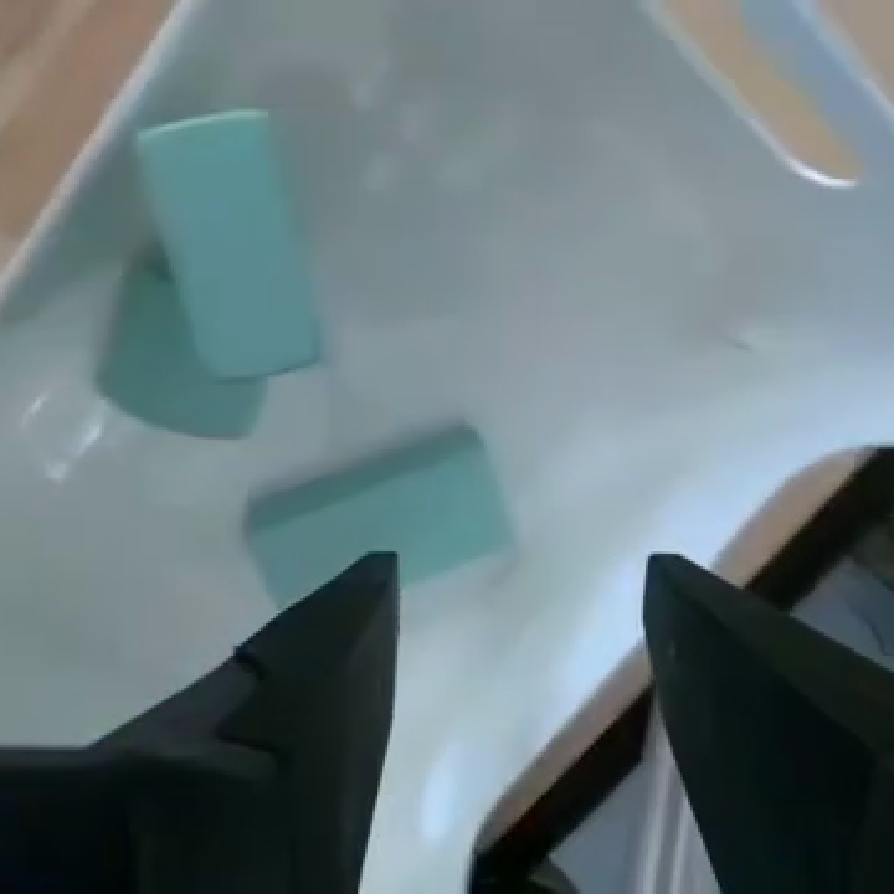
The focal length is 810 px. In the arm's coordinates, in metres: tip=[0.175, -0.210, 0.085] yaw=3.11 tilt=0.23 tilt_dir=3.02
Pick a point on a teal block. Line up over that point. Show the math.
Teal block: pixel (410, 505)
Where the gripper would land: (412, 389)
Offset right in the image ≈ -0.002 m
Offset up in the image ≈ -0.029 m
Image right, in the arm's axes = (cos(yaw), sin(yaw)) = (cos(3.11), sin(3.11)) = (-1.000, 0.032)
Image up, in the arm's axes = (-sin(yaw), cos(yaw)) = (-0.032, -1.000)
Move = offset right × image right + offset up × image up = -0.002 × (-1.000, 0.032) + (-0.029) × (-0.032, -1.000) = (0.003, 0.029) m
Goal = tip + move = (0.175, -0.210) + (0.003, 0.029) = (0.178, -0.181) m
Distance to move = √(0.003² + 0.029²) = 0.029 m
Lined up before the move (within 0.02 m)? 0.029 ≥ 0.02, so no
